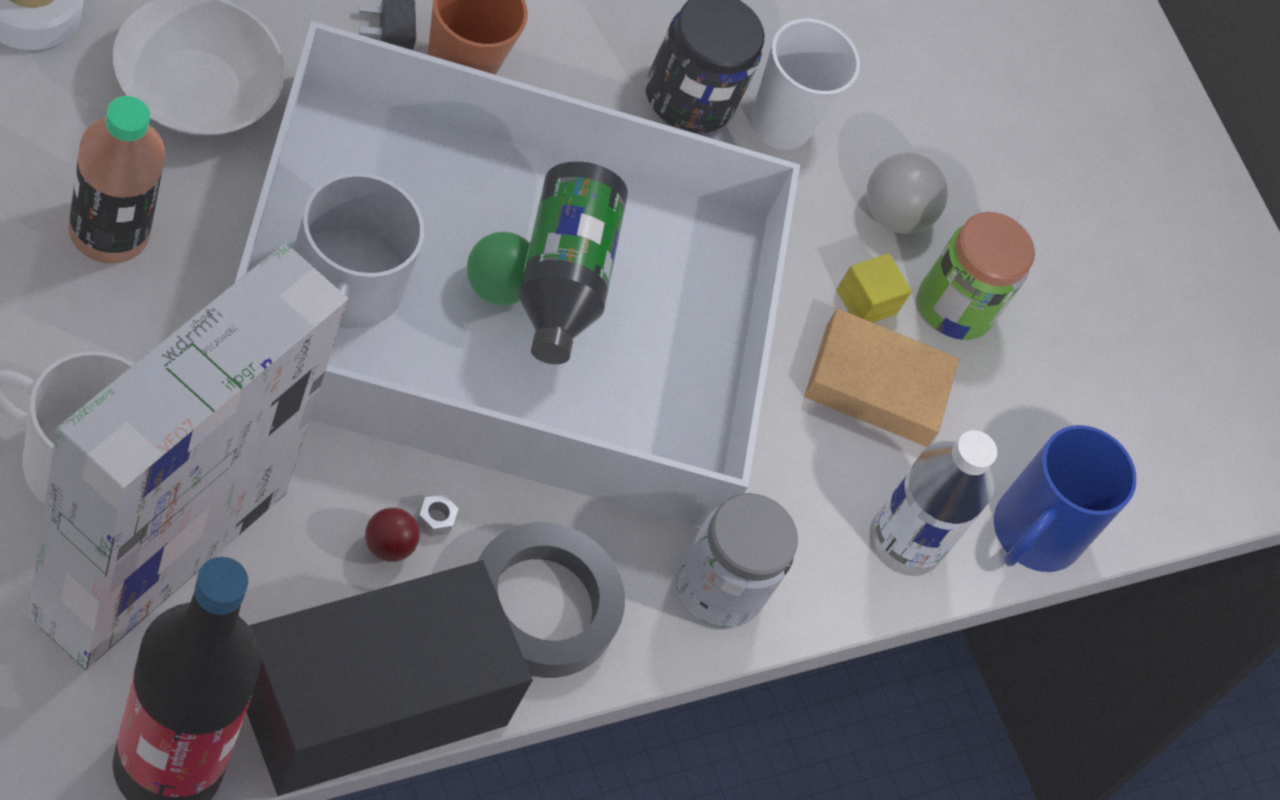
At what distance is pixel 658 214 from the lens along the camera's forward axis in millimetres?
2181

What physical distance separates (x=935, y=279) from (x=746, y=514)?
319 millimetres

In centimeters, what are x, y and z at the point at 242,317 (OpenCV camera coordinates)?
(-25.2, -5.2, 171.5)

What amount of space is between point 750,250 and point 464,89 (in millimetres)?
265

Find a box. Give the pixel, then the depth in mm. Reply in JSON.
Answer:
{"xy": [384, 676], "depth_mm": 1835}

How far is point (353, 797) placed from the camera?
107.64 inches

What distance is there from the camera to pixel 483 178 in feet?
7.069

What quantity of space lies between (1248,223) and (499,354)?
695mm

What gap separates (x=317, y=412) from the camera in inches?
78.84

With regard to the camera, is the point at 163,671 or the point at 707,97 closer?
the point at 163,671

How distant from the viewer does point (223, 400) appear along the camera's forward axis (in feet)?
5.522

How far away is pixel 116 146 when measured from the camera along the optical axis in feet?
6.325

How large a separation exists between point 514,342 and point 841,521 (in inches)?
11.32

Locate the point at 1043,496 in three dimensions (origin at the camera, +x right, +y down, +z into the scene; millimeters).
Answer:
(304, 73, 2043)

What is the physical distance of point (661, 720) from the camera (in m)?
2.864

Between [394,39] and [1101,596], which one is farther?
[1101,596]

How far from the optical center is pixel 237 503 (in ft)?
6.180

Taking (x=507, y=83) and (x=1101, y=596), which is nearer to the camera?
(x=507, y=83)

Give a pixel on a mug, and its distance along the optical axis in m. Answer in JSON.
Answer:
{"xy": [1050, 518], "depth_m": 2.033}
